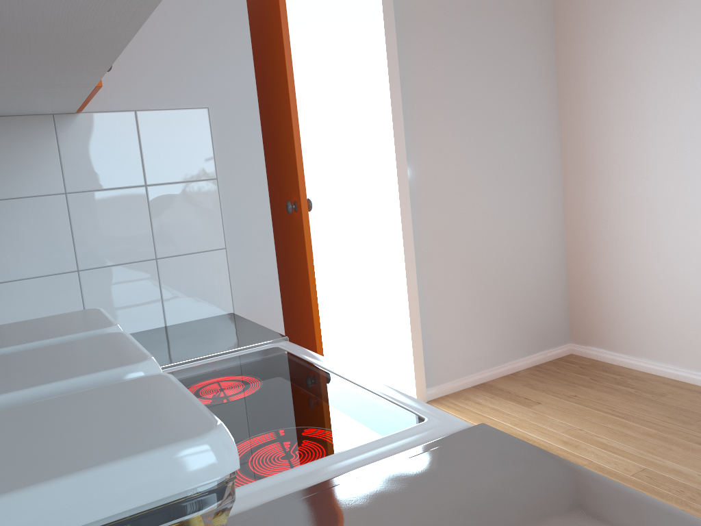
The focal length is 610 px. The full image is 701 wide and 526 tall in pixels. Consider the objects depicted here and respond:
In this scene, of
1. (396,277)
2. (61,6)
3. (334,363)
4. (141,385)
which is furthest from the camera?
(396,277)

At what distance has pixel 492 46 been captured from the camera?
3228 millimetres

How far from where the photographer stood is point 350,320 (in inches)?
378

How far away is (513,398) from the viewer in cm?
307

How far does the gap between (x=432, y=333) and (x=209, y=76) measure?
1.99m

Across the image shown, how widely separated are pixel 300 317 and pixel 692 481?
1539 mm

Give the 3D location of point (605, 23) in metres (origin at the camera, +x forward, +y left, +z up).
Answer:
(3.16, -1.42, 1.21)

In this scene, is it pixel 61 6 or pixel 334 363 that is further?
pixel 334 363

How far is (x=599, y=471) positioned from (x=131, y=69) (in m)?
2.12

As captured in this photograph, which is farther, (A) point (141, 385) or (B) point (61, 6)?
(B) point (61, 6)

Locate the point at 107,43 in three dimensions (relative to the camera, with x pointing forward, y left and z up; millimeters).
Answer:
(828, 306, 290)

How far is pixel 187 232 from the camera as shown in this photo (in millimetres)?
1583

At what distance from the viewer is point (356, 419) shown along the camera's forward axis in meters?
0.85

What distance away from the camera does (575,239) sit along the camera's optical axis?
3531mm

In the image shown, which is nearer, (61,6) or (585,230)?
(61,6)

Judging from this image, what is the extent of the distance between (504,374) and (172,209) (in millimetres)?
2432

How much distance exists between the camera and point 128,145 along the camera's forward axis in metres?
1.50

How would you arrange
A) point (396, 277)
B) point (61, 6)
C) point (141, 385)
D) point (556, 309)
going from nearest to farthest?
point (141, 385), point (61, 6), point (556, 309), point (396, 277)

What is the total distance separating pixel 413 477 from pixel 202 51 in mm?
1264

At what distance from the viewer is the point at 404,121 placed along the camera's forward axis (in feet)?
9.81

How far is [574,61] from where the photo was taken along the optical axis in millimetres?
3353

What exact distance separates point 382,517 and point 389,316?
9.13 meters

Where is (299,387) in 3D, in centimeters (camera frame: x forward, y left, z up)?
(101, 5, -22)
